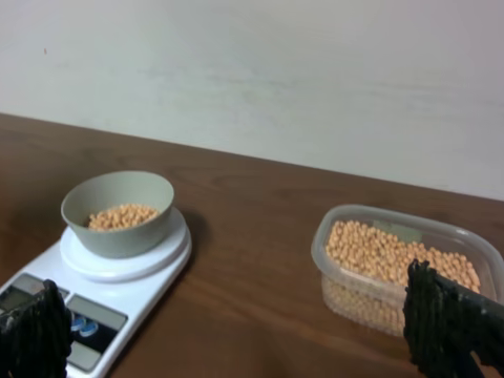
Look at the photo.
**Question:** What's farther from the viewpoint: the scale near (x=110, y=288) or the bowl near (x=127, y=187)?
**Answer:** The bowl is deeper.

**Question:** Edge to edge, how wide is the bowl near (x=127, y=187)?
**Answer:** I'd say 0.113 metres.

